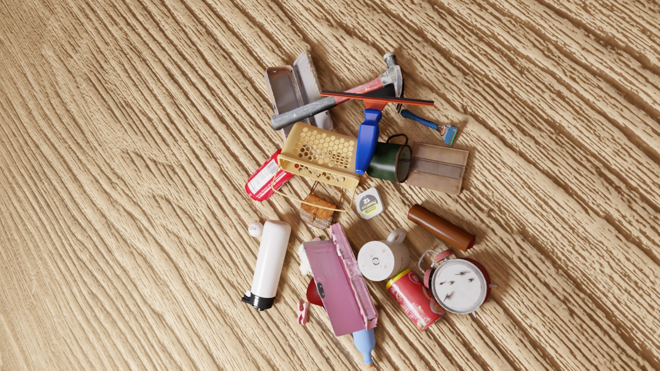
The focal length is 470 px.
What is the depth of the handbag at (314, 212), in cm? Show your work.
Edge pixels: (318, 181), (304, 221)
True span ≈ 10.3 cm
Span in pixels = √((318 − 304)² + (221 − 181)²) = 42 px
Depth = focal length × true span / span in pixels = 470 × 10.3 / 42 = 115.3 cm
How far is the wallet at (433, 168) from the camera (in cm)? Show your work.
Edge pixels: (410, 162), (464, 172)
True span ≈ 11.7 cm
Span in pixels = √((464 − 410)² + (172 − 162)²) = 55 px
Depth = focal length × true span / span in pixels = 470 × 11.7 / 55 = 100.0 cm
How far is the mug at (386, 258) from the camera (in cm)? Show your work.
Edge pixels: (359, 270), (407, 248)
True span ≈ 11.3 cm
Span in pixels = √((407 − 359)² + (270 − 248)²) = 53 px
Depth = focal length × true span / span in pixels = 470 × 11.3 / 53 = 100.2 cm
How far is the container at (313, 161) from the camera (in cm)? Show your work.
Edge pixels: (278, 155), (359, 181)
True span ≈ 19.3 cm
Span in pixels = √((359 − 278)² + (181 − 155)²) = 85 px
Depth = focal length × true span / span in pixels = 470 × 19.3 / 85 = 106.7 cm
